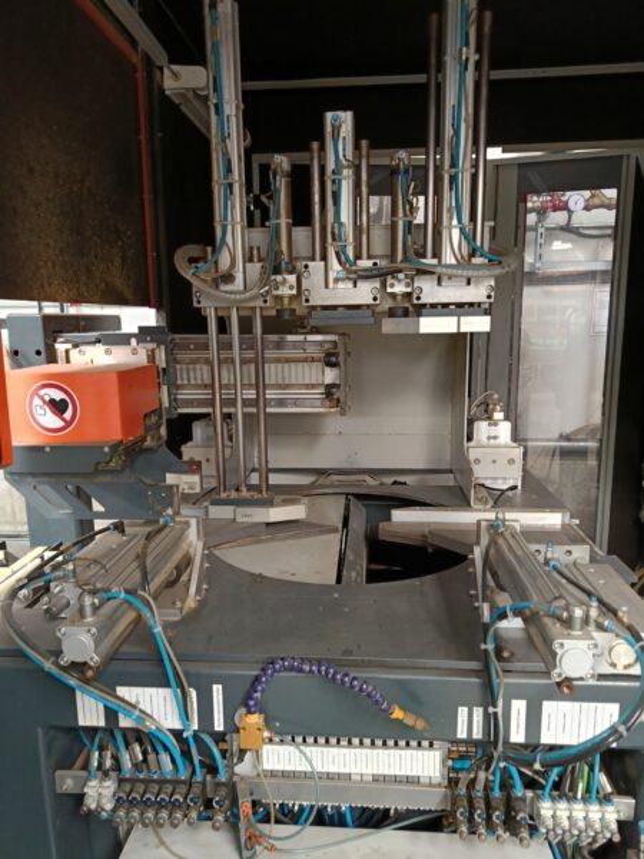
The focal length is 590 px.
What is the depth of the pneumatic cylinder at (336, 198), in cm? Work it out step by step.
Edges: (339, 111), (339, 286)
Real size ~ 33.4 cm
Size in the image = 286 - 111 = 175 px
Depth = focal length * real size / size in the image = 590 * 33.4 / 175 = 112.6 cm
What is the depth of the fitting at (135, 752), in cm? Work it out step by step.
Edges: (132, 741), (139, 767)
Real size ~ 4.9 cm
Size in the image = sqrt((139 - 132)**2 + (767 - 741)**2) = 27 px
Depth = focal length * real size / size in the image = 590 * 4.9 / 27 = 107.1 cm
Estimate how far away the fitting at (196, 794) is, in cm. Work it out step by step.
Edges: (194, 780), (194, 807)
Real size ~ 4.6 cm
Size in the image = 807 - 780 = 27 px
Depth = focal length * real size / size in the image = 590 * 4.6 / 27 = 100.5 cm
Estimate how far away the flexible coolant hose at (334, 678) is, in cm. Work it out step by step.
Edges: (243, 705), (426, 722)
Real size ~ 28.6 cm
Size in the image = sqrt((426 - 243)**2 + (722 - 705)**2) = 184 px
Depth = focal length * real size / size in the image = 590 * 28.6 / 184 = 91.7 cm
